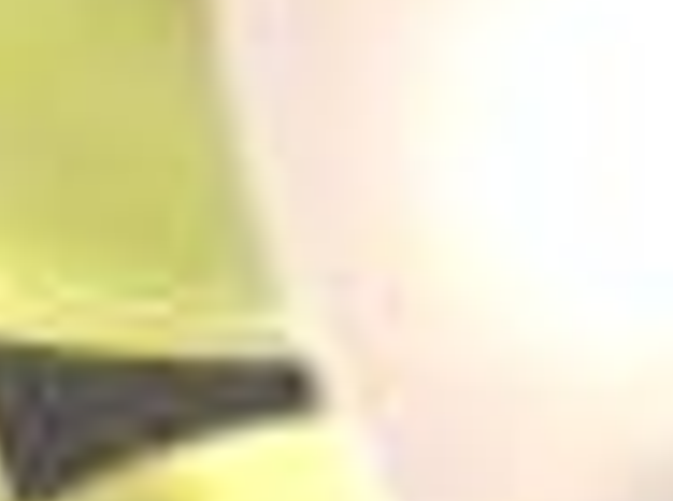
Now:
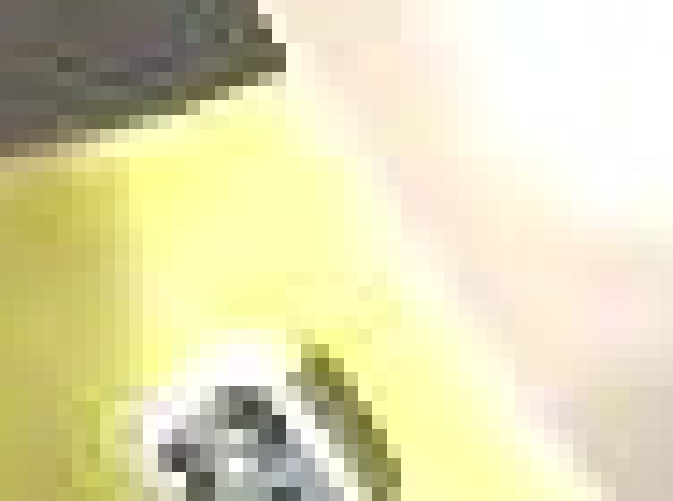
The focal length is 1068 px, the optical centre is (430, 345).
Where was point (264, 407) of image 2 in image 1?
out of view
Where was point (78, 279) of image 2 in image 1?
out of view
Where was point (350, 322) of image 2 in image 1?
out of view
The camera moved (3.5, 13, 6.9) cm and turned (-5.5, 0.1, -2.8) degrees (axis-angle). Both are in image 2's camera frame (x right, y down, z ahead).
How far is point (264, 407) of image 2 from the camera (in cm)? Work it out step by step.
In image 1: out of view, so can't triangulate
Depth ≈ 66.2 cm
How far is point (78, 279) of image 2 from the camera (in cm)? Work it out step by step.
In image 1: out of view, so can't triangulate
Depth ≈ 67.8 cm
